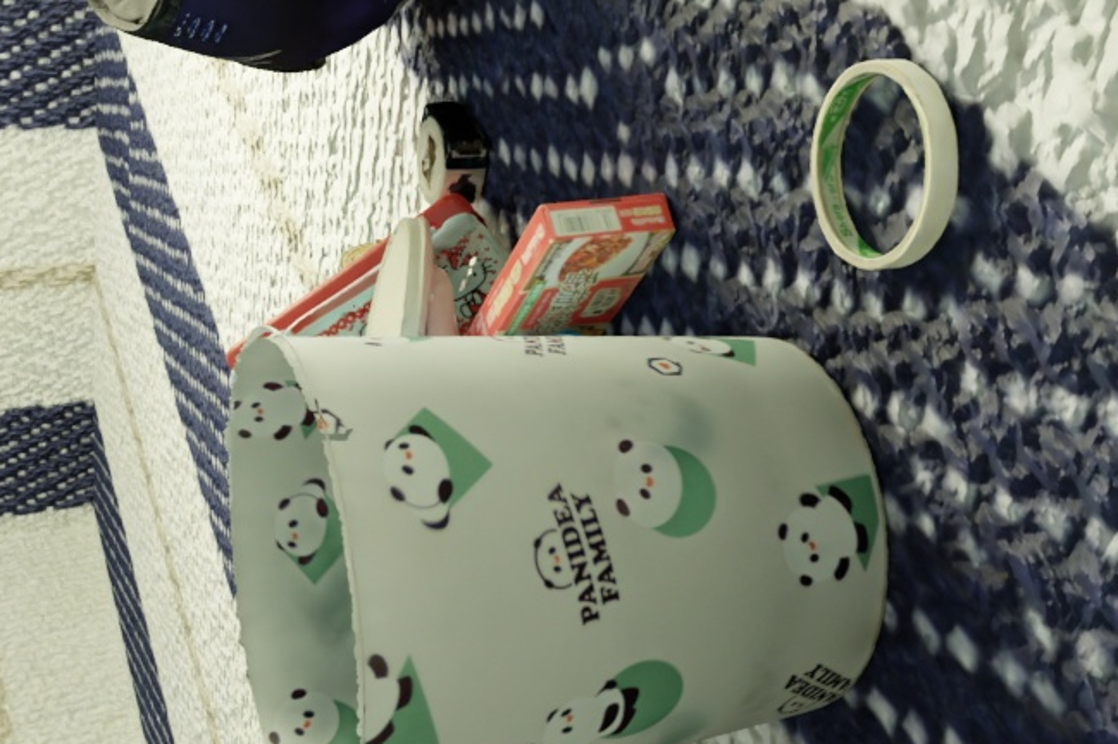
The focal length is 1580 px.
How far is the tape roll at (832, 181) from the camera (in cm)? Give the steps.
Edges: (883, 59), (883, 271)
Physical size ≈ 8.7 cm
Apparent size = 271 - 59 = 212 px
Distance = focal length · physical size / apparent size = 1580 · 8.7 / 212 = 64.8 cm
